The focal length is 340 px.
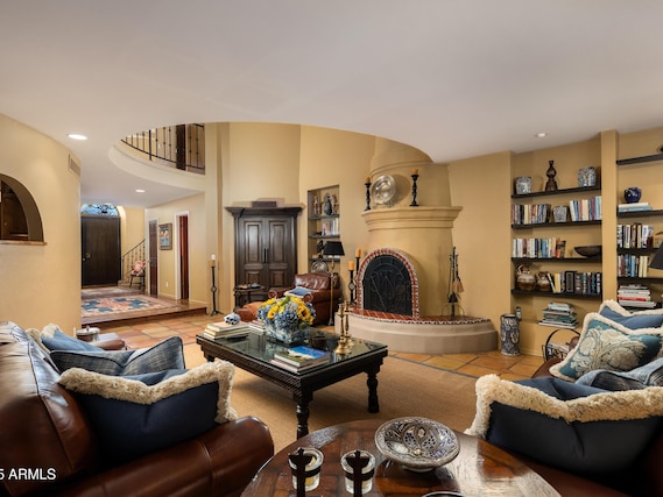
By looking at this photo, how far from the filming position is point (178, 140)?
7808 millimetres

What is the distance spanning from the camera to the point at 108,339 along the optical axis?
10.0ft

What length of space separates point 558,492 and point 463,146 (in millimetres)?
3790

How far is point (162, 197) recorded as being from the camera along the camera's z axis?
756 centimetres

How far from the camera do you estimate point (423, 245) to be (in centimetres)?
477

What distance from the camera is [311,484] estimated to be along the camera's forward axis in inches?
37.4

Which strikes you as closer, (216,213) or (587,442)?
(587,442)

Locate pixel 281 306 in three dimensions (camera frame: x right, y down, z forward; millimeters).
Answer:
(-418, 492, 2883)

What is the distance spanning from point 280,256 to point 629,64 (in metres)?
5.82

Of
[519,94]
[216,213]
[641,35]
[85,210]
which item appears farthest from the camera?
[85,210]

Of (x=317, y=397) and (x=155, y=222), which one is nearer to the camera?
(x=317, y=397)

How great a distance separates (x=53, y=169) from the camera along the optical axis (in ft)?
12.4

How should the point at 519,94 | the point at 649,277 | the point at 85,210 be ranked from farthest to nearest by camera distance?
1. the point at 85,210
2. the point at 649,277
3. the point at 519,94

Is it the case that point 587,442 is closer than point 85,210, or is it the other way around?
point 587,442

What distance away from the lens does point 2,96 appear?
8.89ft

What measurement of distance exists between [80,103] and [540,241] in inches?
192

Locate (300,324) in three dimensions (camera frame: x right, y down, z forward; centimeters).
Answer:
(-26, 64, 285)

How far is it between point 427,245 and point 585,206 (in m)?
1.89

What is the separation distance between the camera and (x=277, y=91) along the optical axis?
2.66m

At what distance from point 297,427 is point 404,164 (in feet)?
12.8

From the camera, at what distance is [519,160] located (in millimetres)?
4283

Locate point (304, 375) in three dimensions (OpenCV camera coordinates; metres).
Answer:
(-0.17, 0.83, 2.22)

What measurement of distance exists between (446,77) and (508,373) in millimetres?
2911
